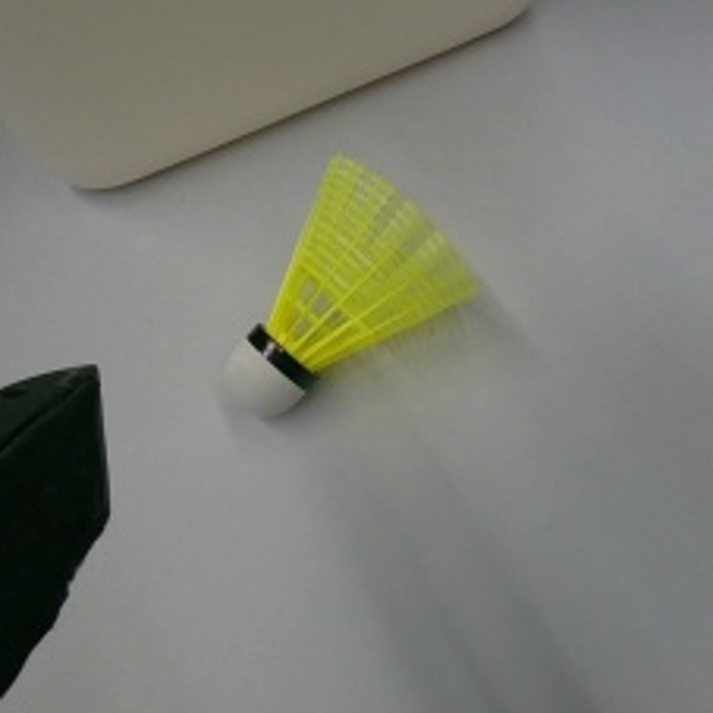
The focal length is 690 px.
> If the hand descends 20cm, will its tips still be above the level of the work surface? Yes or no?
no
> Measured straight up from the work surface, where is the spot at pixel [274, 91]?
2.4cm
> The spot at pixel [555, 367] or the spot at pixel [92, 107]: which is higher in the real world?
the spot at pixel [92, 107]
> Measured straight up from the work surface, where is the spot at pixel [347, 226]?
5.0cm
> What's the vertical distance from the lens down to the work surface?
20.6cm
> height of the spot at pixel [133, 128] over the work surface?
3.2cm
